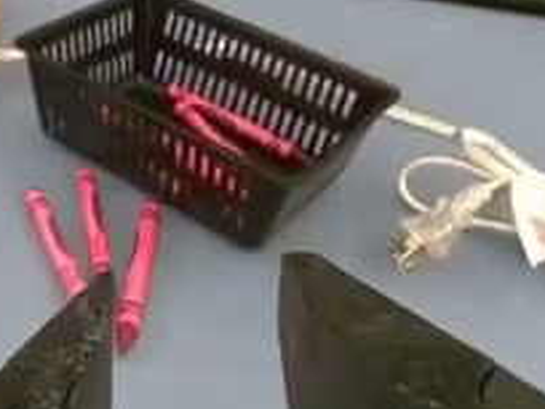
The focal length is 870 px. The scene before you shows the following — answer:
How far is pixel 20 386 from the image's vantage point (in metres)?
0.068

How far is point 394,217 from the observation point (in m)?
0.439

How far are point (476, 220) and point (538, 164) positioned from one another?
0.088 metres

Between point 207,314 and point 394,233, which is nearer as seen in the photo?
point 207,314

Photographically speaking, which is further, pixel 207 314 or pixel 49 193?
pixel 49 193

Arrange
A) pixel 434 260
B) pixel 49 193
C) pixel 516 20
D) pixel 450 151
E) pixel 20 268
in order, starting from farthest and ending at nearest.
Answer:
1. pixel 516 20
2. pixel 450 151
3. pixel 434 260
4. pixel 49 193
5. pixel 20 268

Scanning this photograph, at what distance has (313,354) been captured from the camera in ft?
0.297

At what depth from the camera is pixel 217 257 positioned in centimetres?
38.4

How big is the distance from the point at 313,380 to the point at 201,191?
297mm

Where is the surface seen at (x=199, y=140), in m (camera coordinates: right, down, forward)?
(-0.032, -0.027, 0.367)

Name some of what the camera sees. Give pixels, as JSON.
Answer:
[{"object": "black basket", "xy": [209, 113]}]

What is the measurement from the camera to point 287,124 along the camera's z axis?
1.555 feet

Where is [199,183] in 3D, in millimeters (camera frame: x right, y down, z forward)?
(-33, -10, 383)

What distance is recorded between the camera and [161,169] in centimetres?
39.0

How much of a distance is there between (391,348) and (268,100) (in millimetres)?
382

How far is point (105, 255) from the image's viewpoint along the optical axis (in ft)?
1.187

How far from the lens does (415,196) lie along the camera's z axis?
45.8cm

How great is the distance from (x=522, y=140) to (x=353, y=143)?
15.5cm
